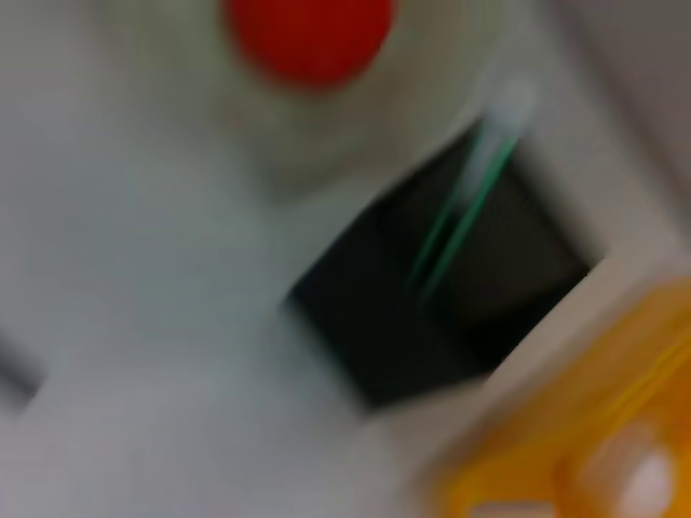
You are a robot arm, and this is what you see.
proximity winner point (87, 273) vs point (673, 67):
point (87, 273)
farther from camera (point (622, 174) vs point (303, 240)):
point (622, 174)
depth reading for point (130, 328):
29.9 cm
